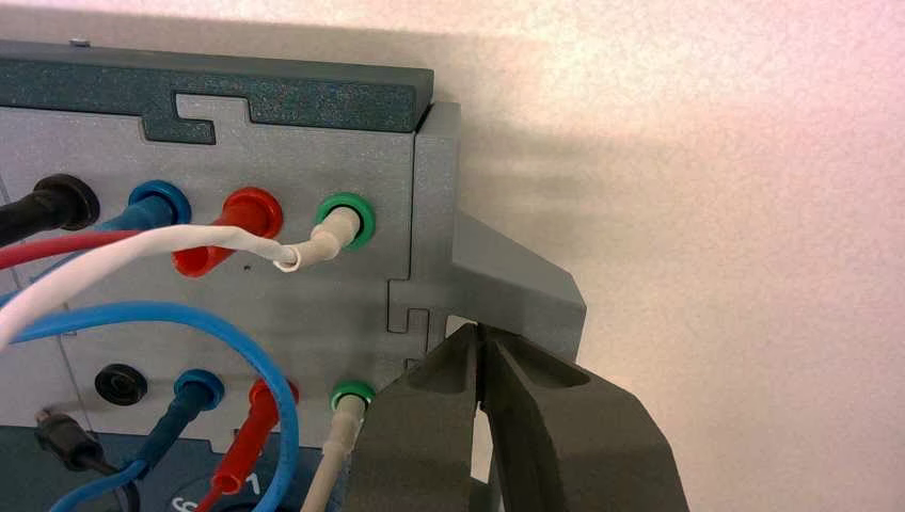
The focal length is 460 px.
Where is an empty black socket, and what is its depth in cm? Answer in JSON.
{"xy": [121, 382], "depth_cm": 14.1}
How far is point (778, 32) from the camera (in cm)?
16.4
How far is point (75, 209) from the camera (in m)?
0.115
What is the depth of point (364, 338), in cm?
13.4
